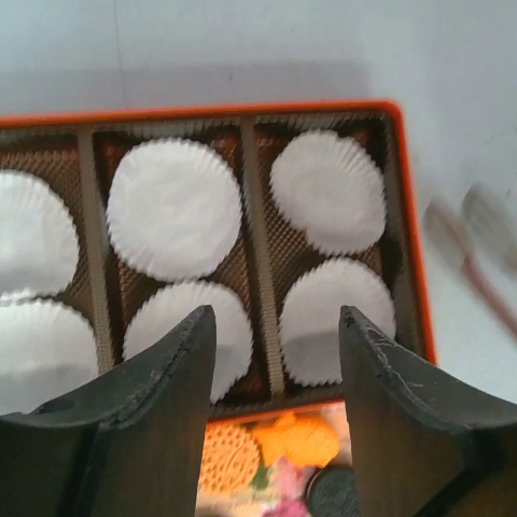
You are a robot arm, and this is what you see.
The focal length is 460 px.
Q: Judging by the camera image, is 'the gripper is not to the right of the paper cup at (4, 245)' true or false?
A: False.
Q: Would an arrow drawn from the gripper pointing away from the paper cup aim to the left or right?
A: Right.
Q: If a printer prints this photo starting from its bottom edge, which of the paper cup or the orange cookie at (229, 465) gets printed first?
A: The orange cookie.
